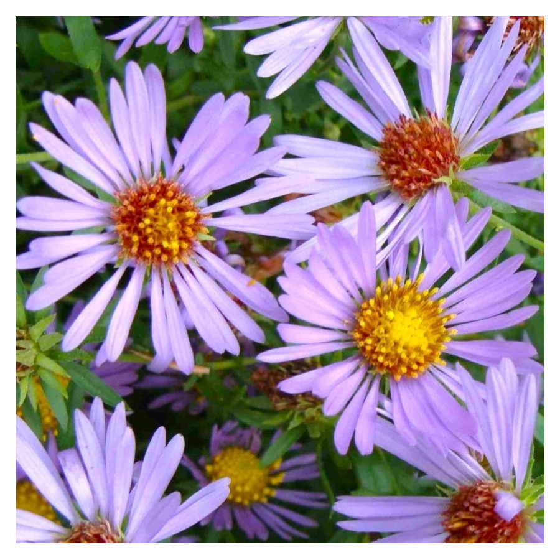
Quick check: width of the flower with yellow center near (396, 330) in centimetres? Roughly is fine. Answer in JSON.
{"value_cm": 3}
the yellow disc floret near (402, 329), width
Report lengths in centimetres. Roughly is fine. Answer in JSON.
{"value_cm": 1}
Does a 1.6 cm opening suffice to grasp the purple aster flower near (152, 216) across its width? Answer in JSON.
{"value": false}
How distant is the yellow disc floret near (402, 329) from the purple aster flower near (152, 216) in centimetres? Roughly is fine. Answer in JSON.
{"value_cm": 3}
